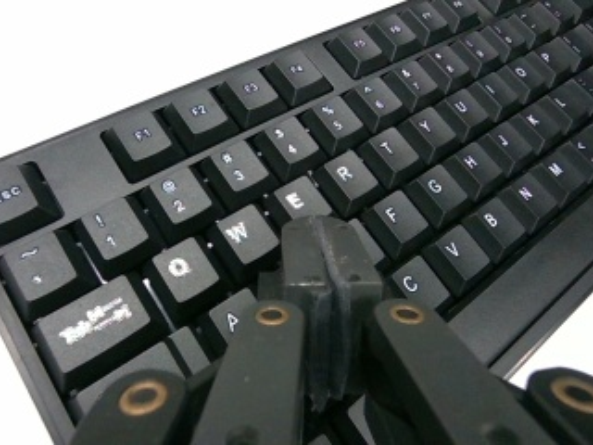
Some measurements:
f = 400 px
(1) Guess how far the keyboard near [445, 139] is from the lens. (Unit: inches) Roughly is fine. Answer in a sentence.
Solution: The distance from the camera to the keyboard near [445, 139] is 5in.
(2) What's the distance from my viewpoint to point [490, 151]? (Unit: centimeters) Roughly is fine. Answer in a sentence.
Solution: Measured from the camera, point [490, 151] is 14cm away.
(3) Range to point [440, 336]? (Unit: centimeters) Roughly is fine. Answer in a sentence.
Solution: The camera sees point [440, 336] at a depth of 6cm.
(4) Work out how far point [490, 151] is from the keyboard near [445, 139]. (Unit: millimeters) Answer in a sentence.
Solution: Measured point to point, point [490, 151] and the keyboard near [445, 139] are 18mm apart.
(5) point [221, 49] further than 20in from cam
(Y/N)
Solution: N.
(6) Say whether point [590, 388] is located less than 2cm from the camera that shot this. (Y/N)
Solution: N.
